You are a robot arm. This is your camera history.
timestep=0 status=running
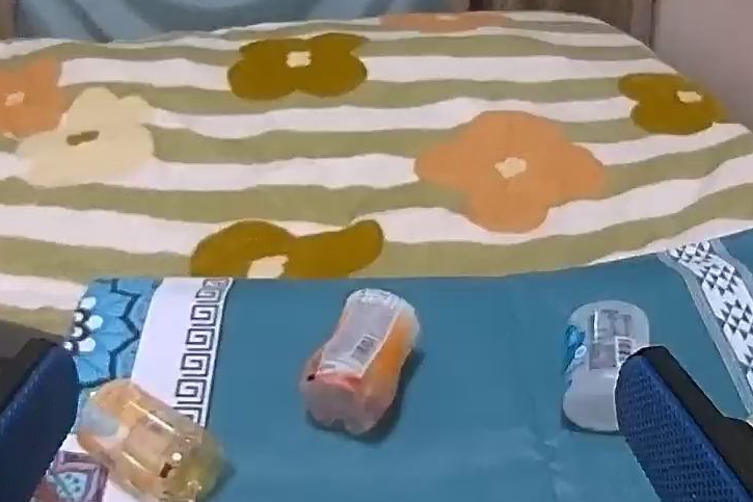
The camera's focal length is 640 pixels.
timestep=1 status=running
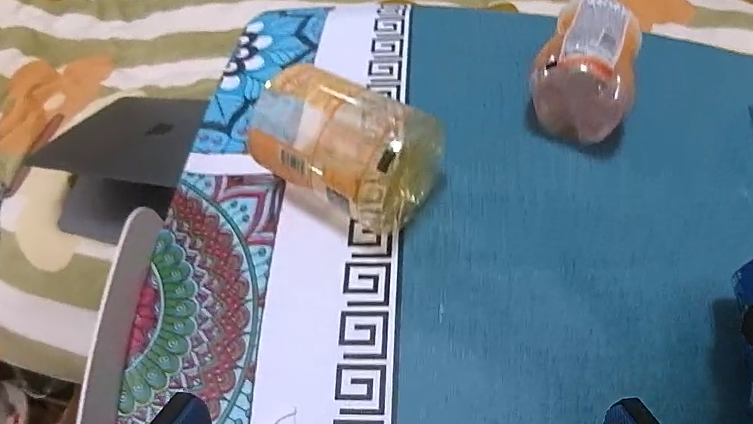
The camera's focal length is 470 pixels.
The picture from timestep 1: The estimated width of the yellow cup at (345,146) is 5.2 centimetres.
